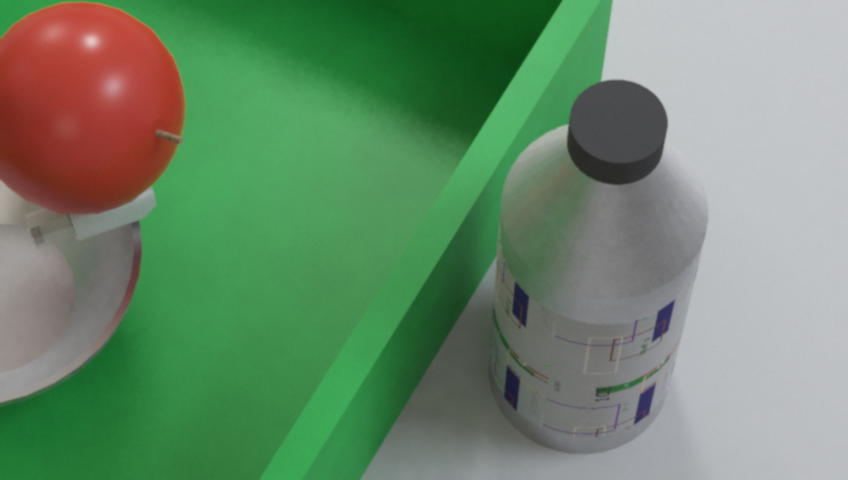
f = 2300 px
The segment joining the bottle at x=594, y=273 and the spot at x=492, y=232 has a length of 12.8 cm.
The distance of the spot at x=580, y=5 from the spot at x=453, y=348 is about 13.5 cm.
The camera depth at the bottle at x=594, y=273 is 72.6 cm.
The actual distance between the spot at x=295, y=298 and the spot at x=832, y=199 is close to 21.1 cm.
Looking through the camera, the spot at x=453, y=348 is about 85.7 cm away.
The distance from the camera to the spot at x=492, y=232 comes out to 85.1 cm.
